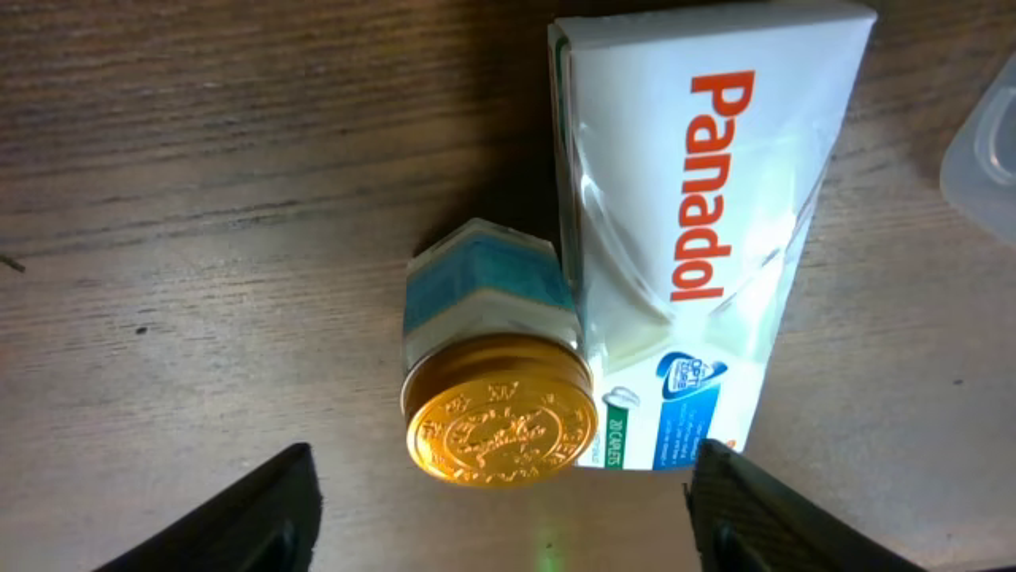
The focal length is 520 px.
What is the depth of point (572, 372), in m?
0.100
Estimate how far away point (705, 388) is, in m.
0.127
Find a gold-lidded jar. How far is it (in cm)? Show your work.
Position in the image: (499, 410)
Opposite edges: (407, 421), (592, 399)
Apparent size = sqrt((592 - 407)^2 + (421 - 399)^2) = 186 px
Actual size ≈ 3.5 cm
Depth = focal length * actual size / apparent size = 520 * 3.5 / 186 = 9.8 cm
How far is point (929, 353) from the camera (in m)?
0.184
